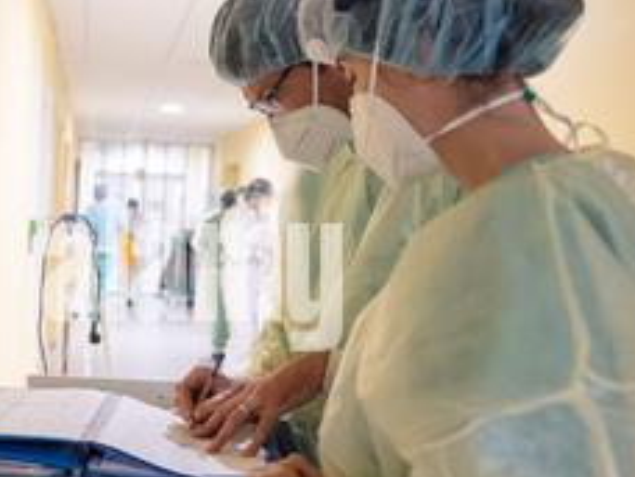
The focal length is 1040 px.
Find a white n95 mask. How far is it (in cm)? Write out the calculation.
Location: (402, 135)
Endpoints: (355, 143), (527, 93)
Apparent span = √((527 - 355)² + (143 - 93)²) = 179 px
Physical span ≈ 20.3 cm
Depth = focal length · physical span / apparent span = 1040 · 20.3 / 179 = 117.9 cm
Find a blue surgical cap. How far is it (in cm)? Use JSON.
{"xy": [452, 1], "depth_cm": 104.7}
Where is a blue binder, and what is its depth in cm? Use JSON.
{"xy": [12, 456], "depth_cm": 117.6}
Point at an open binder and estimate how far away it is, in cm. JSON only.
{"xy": [48, 439], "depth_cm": 118.6}
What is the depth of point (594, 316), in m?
0.857
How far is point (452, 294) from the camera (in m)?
0.904
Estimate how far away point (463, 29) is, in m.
1.046
